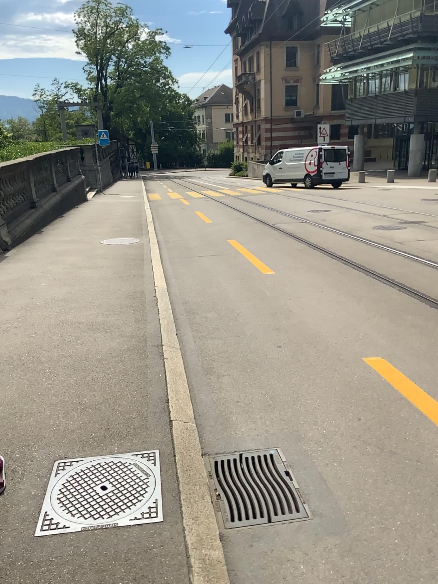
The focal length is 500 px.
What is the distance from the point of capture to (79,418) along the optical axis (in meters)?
2.84

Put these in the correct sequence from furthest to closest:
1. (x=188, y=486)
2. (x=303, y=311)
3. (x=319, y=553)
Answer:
(x=303, y=311)
(x=188, y=486)
(x=319, y=553)

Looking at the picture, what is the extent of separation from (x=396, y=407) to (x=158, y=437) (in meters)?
1.47

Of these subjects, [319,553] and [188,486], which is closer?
[319,553]

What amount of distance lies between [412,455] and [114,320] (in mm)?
2853

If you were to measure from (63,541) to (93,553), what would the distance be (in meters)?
0.15

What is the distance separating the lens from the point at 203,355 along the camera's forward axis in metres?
3.86

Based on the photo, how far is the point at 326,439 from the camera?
8.95 feet

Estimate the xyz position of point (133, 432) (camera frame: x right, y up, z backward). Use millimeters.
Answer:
(-462, -758, -2676)

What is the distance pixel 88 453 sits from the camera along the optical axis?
249cm

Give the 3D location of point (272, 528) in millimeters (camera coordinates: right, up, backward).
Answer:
(228, -998, -2106)

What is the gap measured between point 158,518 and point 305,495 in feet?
2.26

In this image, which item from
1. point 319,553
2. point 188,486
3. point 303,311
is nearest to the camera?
point 319,553

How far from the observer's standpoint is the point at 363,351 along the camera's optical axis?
386 centimetres

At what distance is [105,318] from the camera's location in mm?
4615

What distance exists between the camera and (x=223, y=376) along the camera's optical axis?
11.5 ft

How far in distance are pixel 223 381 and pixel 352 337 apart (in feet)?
4.22

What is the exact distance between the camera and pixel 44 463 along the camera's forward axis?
2.44 m

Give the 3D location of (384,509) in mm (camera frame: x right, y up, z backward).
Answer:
(727, -955, -2186)

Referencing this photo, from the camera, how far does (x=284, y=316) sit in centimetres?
462

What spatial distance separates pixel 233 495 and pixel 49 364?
1.85 metres
